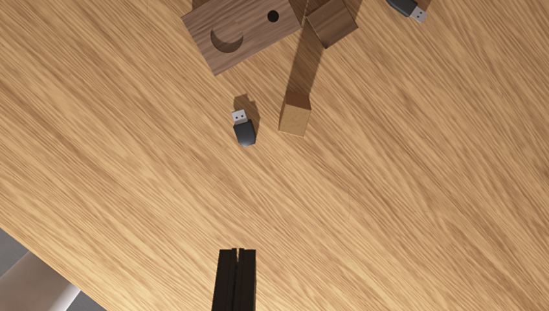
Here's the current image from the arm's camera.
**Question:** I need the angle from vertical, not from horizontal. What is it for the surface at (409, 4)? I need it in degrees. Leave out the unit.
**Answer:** 89

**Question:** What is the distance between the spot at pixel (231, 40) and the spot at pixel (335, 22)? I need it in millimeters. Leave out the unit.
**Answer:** 81

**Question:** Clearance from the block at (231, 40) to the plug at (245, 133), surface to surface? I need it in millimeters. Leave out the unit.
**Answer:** 37

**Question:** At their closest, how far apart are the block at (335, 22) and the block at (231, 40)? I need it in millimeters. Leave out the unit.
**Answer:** 6

